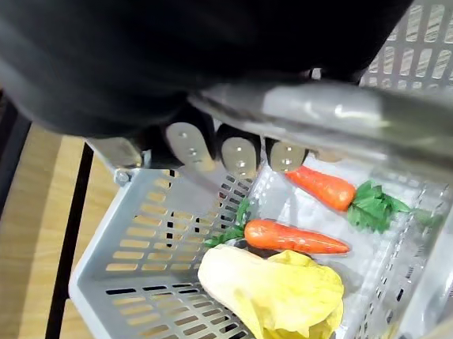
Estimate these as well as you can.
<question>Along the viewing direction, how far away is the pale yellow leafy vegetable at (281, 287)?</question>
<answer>Around 26.8 cm.</answer>
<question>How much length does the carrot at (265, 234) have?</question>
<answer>Around 12.6 cm, longest side.</answer>
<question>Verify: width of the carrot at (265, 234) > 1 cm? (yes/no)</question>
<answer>yes</answer>
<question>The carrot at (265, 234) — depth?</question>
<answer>Roughly 32.7 cm from the viewpoint.</answer>
